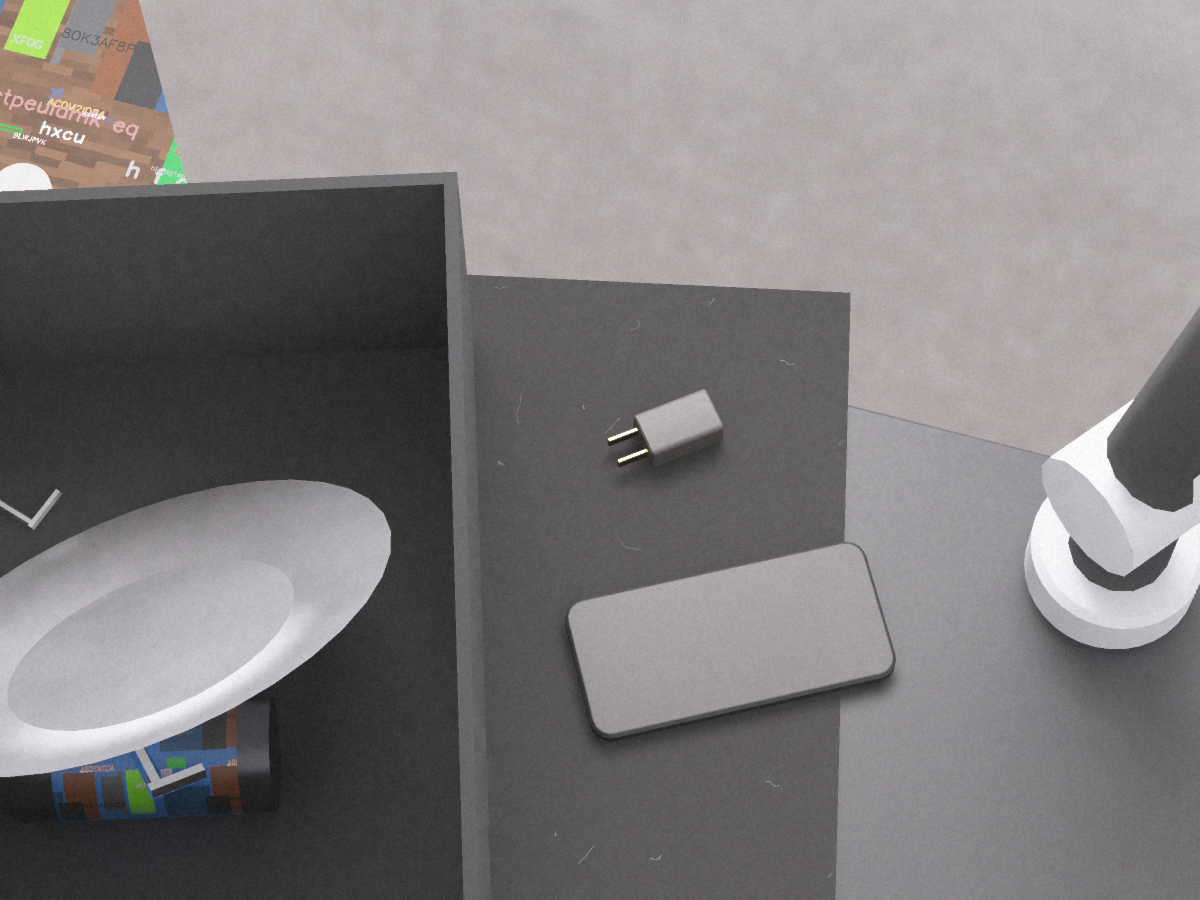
### which is deeper the point at (822, 248) or the phone @ (729, 641)
point at (822, 248)

### which is deeper the point at (816, 605) or the point at (205, 170)
point at (205, 170)

### which is deeper the point at (97, 176) or the plug @ (674, 429)
point at (97, 176)

### How far is the plate @ (176, 615) from me, looking through this camera? [m] Number only.
1.43

### What's the distance from my viewpoint to the point at (135, 862)? [m] Number only.
1.44

